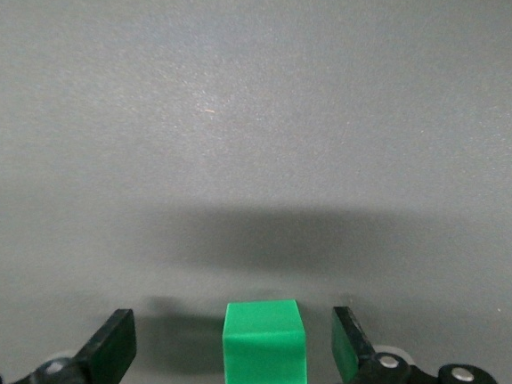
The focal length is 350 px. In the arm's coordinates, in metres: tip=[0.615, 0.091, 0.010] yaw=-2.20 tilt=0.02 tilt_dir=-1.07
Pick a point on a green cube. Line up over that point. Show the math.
Green cube: at (264, 355)
Spot straight below the gripper: (234, 331)
Offset right in the picture: about 0.013 m
Offset up in the picture: about -0.001 m
Picture right, in the arm's axes = (cos(yaw), sin(yaw)) = (cos(-2.20), sin(-2.20)) = (-0.589, -0.808)
Picture up, in the arm's axes = (-sin(yaw), cos(yaw)) = (0.808, -0.589)
Move = offset right * picture right + offset up * picture up = 0.013 * (-0.589, -0.808) + (-0.001) * (0.808, -0.589) = (-0.008, -0.010) m
New position = tip + move = (0.615, 0.091) + (-0.008, -0.010) = (0.607, 0.081) m
Length of the move = sqrt((-0.008)^2 + (-0.010)^2) = 0.013 m
Lined up to begin with (within 0.02 m)? 0.013 < 0.02, so yes
